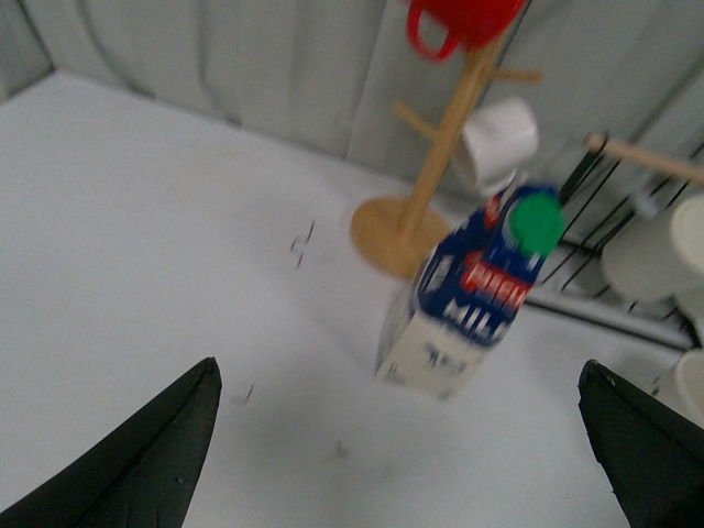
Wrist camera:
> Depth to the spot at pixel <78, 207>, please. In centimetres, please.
The depth is 44.9cm.
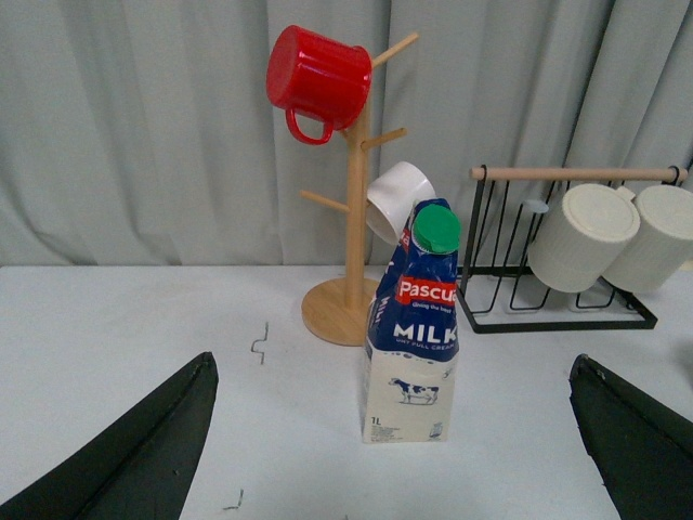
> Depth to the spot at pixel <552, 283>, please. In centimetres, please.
The depth is 48.2cm.
